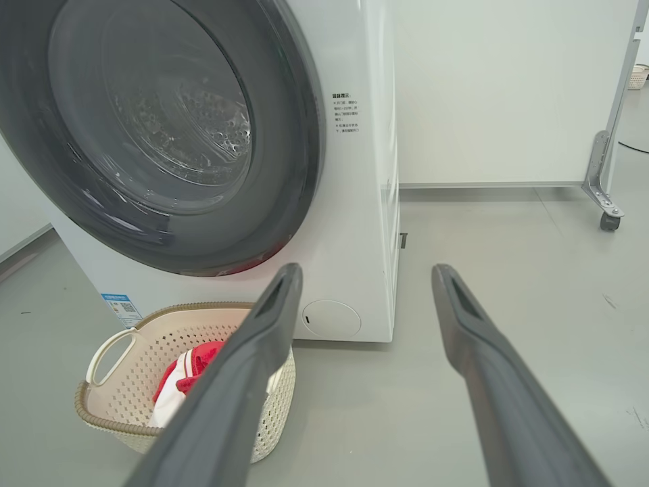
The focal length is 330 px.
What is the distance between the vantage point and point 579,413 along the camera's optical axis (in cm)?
46.5

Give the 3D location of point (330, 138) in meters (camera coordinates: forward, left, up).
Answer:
(0.401, -0.007, 0.126)

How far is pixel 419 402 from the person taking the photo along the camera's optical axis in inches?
20.59

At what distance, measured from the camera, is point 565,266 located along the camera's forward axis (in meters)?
0.742

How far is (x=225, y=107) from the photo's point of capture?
441 millimetres

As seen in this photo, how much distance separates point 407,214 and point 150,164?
741 millimetres

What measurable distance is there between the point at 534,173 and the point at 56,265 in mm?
1509

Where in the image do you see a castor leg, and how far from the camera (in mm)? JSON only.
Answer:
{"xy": [608, 203], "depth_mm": 829}

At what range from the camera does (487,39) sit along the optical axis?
773 mm

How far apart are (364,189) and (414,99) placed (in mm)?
612

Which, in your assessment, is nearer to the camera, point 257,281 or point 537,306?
point 257,281

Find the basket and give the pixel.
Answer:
(117, 358)

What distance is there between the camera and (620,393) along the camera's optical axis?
1.565ft

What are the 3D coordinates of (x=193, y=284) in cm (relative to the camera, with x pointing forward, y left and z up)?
(60.3, 22.8, -7.2)

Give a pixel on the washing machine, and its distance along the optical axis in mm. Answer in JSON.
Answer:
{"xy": [354, 224], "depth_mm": 464}

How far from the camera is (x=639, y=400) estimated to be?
1.514 feet

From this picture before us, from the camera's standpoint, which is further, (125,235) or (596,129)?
(596,129)

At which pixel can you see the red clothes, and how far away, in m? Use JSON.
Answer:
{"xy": [191, 364], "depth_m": 0.529}

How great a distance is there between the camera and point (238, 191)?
46.2 cm

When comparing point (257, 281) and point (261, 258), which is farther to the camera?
point (257, 281)

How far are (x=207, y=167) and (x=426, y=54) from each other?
0.660 meters
